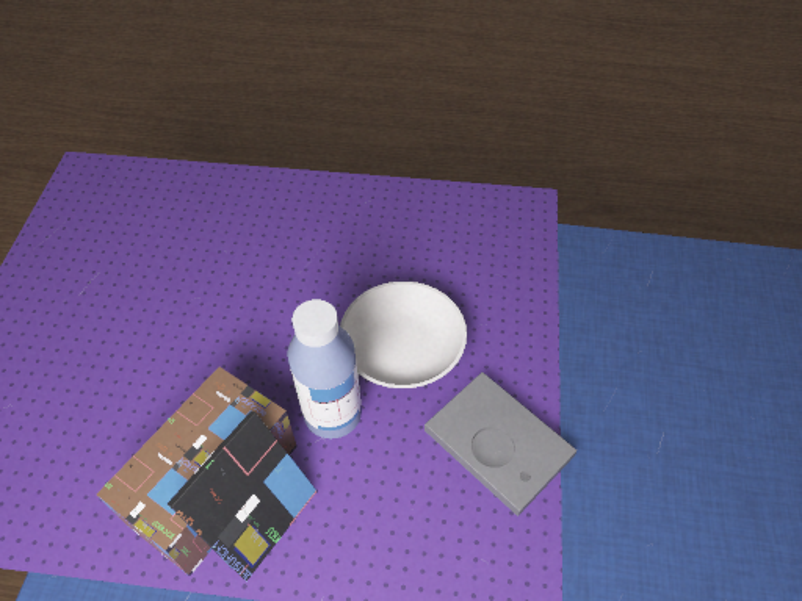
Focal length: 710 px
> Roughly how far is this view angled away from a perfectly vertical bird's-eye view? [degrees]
36
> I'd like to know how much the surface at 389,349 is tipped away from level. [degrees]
0
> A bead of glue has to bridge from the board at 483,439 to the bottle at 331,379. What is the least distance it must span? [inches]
2.1
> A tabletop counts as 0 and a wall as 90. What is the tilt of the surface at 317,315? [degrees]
0
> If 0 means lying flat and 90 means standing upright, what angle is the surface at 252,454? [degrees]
63
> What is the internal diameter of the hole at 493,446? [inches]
1.4
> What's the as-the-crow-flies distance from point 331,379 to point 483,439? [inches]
5.6
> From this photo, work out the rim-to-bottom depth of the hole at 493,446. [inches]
0.2
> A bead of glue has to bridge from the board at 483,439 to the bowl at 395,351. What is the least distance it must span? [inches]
0.8
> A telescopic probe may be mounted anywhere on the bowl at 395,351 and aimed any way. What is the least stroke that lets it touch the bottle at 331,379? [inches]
0.3
